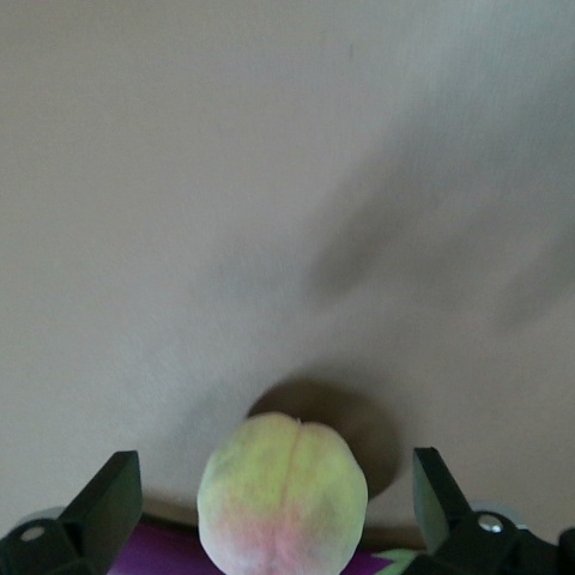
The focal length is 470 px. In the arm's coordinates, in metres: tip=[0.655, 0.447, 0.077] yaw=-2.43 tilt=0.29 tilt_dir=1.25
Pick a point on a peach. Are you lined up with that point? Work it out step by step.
Peach: at (282, 494)
Where the gripper would land: (322, 369)
Gap right in the picture ≈ -0.007 m
Gap up in the picture ≈ -0.035 m
Picture right, in the arm's axes = (cos(yaw), sin(yaw)) = (cos(-2.43), sin(-2.43)) = (-0.757, -0.653)
Picture up, in the arm's axes = (-sin(yaw), cos(yaw)) = (0.653, -0.757)
Move = gap right × picture right + gap up × picture up = -0.007 × (-0.757, -0.653) + (-0.035) × (0.653, -0.757) = (-0.018, 0.031) m
Goal = tip + move = (0.655, 0.447) + (-0.018, 0.031) = (0.637, 0.478) m
Distance to move = √((-0.018)² + 0.031²) = 0.036 m
Lined up (within 0.02 m)? 0.036 ≥ 0.02, so no
